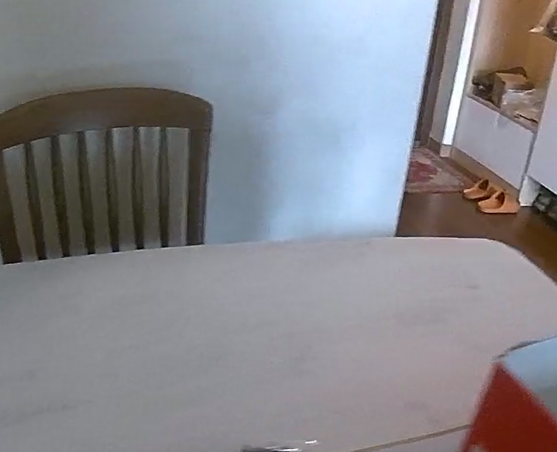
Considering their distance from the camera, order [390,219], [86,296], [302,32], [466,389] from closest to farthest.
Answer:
[466,389] → [86,296] → [302,32] → [390,219]

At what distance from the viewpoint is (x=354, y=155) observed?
1403mm

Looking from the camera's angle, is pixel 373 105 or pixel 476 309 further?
pixel 373 105

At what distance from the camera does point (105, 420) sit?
0.39 meters

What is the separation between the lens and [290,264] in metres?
0.59

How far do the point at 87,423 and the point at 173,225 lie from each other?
0.84 m

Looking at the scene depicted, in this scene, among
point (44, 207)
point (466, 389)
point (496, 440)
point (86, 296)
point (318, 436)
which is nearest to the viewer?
point (496, 440)

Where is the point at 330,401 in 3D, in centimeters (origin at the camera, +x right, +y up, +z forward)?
(3.9, -13.2, 42.0)

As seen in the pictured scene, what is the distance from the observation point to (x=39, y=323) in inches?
18.84

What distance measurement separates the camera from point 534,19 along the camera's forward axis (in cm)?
273.1

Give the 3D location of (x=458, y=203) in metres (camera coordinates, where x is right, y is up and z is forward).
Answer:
(0.850, 0.127, 2.670)

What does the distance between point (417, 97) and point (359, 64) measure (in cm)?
18.2

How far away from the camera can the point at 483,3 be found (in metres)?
2.79

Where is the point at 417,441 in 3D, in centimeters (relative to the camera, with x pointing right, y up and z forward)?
(10.1, -15.4, 38.7)

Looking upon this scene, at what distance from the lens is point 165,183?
1151 mm

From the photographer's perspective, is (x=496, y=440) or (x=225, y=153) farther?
(x=225, y=153)

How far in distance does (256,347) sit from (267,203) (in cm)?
93.3

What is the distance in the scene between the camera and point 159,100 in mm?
1069

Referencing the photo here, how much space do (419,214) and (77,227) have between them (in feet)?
5.63

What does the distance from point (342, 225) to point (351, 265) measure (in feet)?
2.92

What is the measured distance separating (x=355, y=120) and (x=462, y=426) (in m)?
1.04

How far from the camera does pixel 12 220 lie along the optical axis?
1.05m
